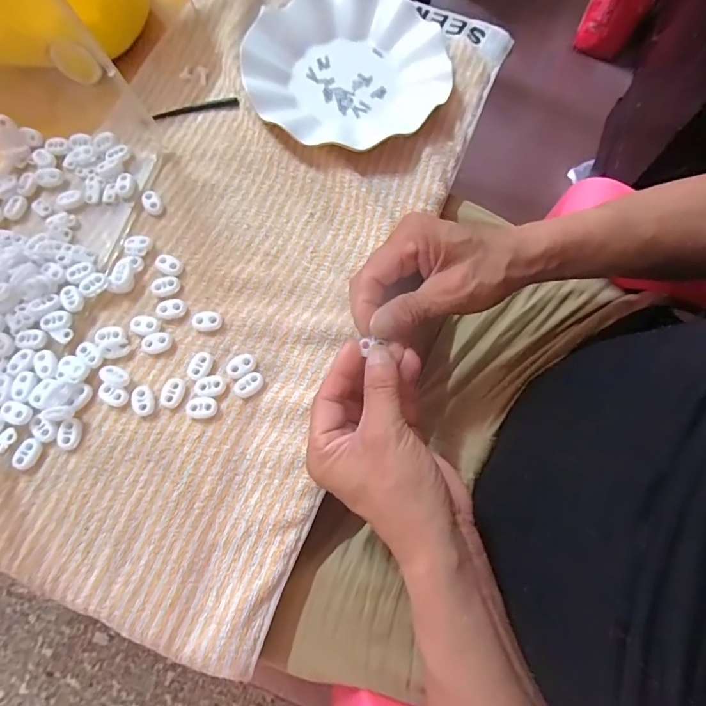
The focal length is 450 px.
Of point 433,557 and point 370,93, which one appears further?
point 370,93

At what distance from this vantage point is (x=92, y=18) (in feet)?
1.208

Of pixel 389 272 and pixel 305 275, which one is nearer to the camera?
pixel 389 272

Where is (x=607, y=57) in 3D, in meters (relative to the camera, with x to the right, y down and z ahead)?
(0.637, -0.737, 1.117)

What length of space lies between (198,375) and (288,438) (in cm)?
8.2

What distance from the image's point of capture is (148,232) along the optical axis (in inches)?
14.59

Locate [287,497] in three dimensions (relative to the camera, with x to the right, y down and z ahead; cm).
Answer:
(-4.6, 10.1, 31.2)

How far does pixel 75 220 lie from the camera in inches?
14.50

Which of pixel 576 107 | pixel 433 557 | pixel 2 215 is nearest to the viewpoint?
pixel 433 557

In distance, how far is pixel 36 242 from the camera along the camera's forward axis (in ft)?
1.182

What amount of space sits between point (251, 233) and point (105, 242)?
120 millimetres

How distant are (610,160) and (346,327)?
3.130 feet

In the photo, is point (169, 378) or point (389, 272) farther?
point (169, 378)

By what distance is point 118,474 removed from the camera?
31.6 cm

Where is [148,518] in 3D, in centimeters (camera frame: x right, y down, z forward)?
(-14.1, 11.3, 30.7)

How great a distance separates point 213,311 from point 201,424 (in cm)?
9.0

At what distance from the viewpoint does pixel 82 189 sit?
1.230 ft

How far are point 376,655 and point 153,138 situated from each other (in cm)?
45.0

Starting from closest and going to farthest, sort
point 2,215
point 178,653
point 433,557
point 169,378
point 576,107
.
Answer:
1. point 433,557
2. point 178,653
3. point 169,378
4. point 2,215
5. point 576,107

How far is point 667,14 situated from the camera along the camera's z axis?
1.030 m

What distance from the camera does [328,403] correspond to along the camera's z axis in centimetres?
28.3

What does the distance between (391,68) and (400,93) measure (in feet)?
0.111

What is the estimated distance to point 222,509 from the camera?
309mm
